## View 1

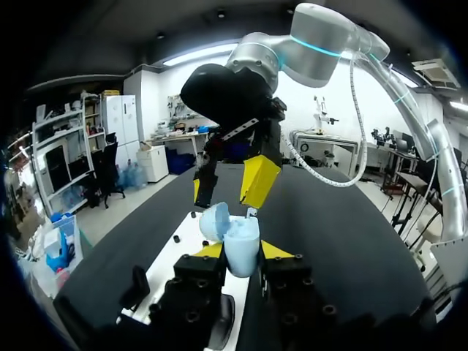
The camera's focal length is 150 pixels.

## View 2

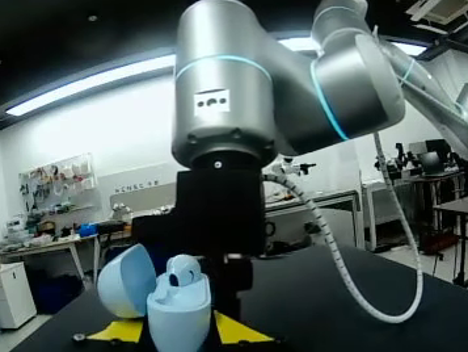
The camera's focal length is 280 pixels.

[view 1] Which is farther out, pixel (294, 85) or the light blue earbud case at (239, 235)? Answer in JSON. {"answer": "pixel (294, 85)"}
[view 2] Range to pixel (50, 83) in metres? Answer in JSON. {"answer_m": 2.63}
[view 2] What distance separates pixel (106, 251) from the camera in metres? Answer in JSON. {"answer_m": 2.40}
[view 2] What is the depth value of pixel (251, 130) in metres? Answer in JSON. {"answer_m": 0.21}
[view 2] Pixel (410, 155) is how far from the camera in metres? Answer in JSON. {"answer_m": 2.92}
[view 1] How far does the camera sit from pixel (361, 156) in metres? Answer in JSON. {"answer_m": 2.29}
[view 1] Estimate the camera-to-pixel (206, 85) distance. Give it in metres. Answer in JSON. {"answer_m": 0.14}
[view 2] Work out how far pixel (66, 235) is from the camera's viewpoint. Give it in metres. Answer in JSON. {"answer_m": 2.73}
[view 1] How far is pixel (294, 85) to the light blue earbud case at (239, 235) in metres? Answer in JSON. {"answer_m": 3.14}
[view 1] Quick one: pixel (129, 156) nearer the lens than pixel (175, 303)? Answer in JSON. {"answer": false}
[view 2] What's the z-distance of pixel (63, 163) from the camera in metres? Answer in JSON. {"answer_m": 2.96}
